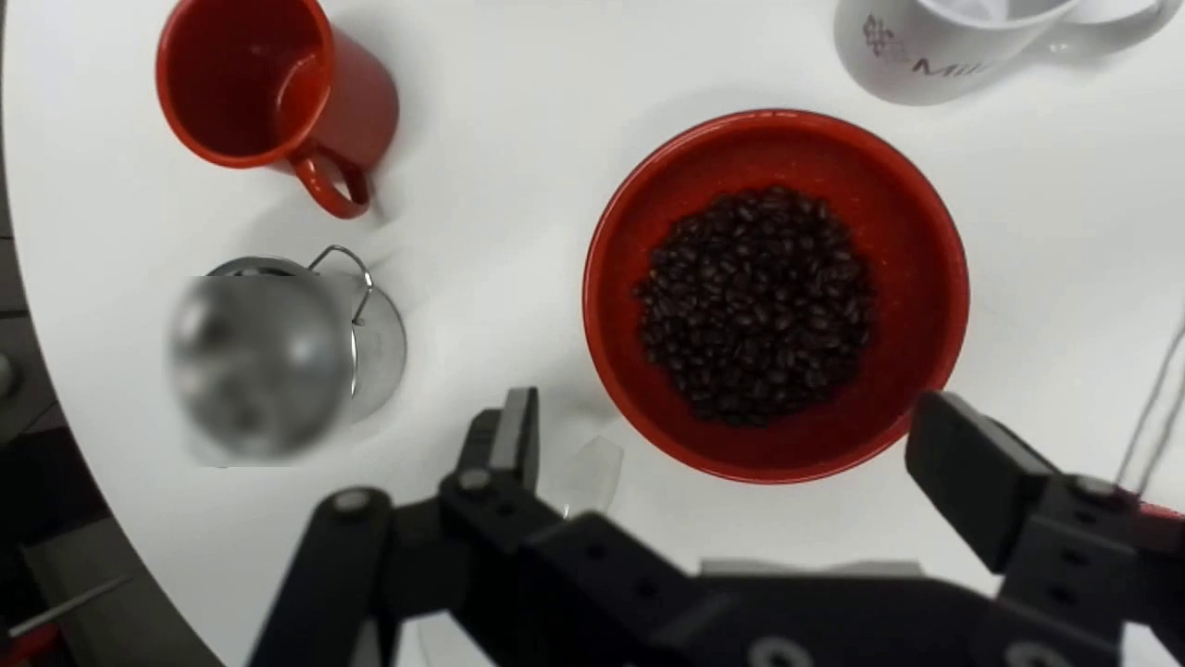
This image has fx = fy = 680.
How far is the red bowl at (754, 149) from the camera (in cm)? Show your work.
Real size ≈ 16.3 cm
Opposite edges: (655, 443), (892, 148)
Size in pixels = √((892 − 655)² + (443 − 148)²) = 378 px
Depth = focal length × real size ÷ size in pixels = 680 × 16.3 ÷ 378 = 29.3 cm
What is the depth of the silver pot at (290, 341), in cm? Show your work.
Real size ≈ 9.4 cm
Opposite edges: (240, 259), (328, 433)
Size in pixels = √((328 − 240)² + (433 − 259)²) = 195 px
Depth = focal length × real size ÷ size in pixels = 680 × 9.4 ÷ 195 = 32.8 cm
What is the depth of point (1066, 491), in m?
0.116
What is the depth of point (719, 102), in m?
0.355
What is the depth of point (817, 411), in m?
0.326
